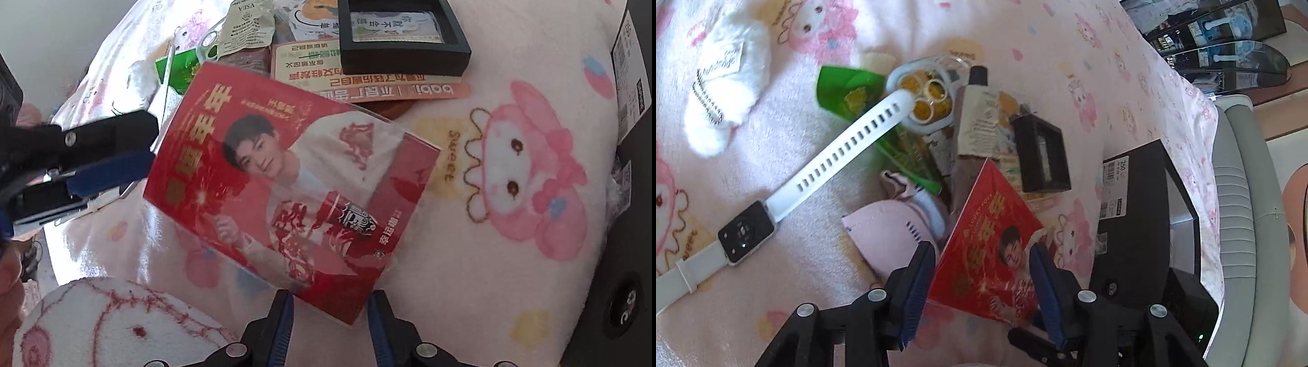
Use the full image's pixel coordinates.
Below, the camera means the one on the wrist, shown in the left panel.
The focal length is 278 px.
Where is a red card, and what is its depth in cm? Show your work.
Location: (288, 188)
Endpoints: (242, 266), (326, 99)
Span in the image = √((326 − 242)² + (266 − 99)²) = 187 px
Actual span ≈ 8.2 cm
Distance from the camera = focal length × actual span / span in the image = 278 × 8.2 / 187 = 12.2 cm
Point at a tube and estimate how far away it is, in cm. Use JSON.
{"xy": [244, 28], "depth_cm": 13.7}
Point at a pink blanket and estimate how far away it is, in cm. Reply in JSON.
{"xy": [513, 278], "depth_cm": 10.0}
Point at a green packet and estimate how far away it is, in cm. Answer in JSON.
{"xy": [181, 68], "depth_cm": 19.8}
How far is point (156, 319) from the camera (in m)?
0.096
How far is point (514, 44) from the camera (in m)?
0.112
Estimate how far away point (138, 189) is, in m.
0.204
